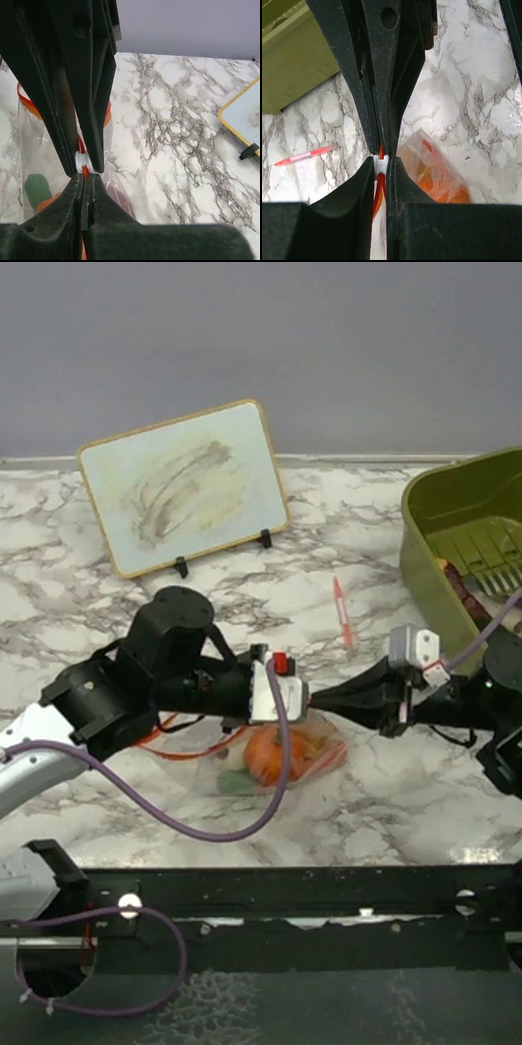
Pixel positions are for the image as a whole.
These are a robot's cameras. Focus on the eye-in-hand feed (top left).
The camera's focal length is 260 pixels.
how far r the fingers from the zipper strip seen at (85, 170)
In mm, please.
5 mm
